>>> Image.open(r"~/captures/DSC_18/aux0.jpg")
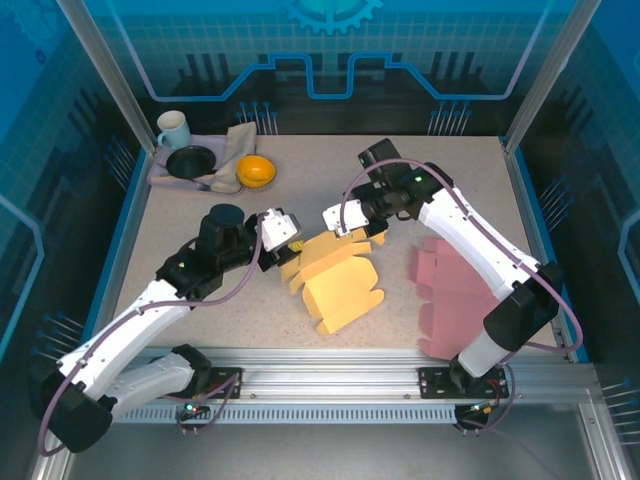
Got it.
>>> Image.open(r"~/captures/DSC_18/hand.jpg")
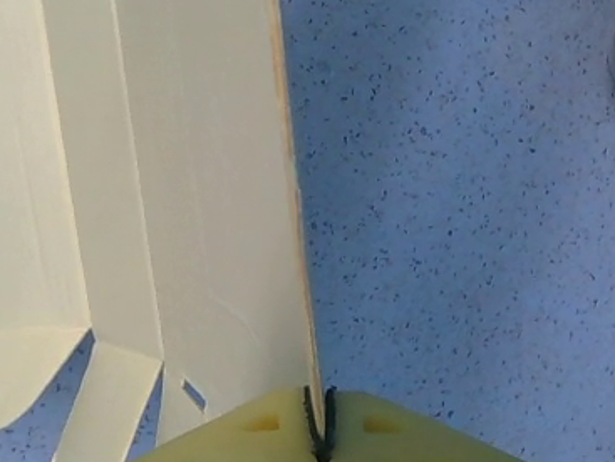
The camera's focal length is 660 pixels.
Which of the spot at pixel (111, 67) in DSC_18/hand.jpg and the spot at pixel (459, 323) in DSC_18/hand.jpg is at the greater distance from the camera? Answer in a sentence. My answer is the spot at pixel (459, 323) in DSC_18/hand.jpg.
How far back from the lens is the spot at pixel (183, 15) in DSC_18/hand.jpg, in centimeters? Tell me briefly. 12.6 cm or so.
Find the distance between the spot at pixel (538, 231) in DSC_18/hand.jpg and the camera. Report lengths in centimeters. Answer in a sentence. The camera is 41.8 cm from the spot at pixel (538, 231) in DSC_18/hand.jpg.
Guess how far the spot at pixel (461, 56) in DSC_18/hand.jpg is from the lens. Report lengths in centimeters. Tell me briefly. About 37.6 cm from the camera.
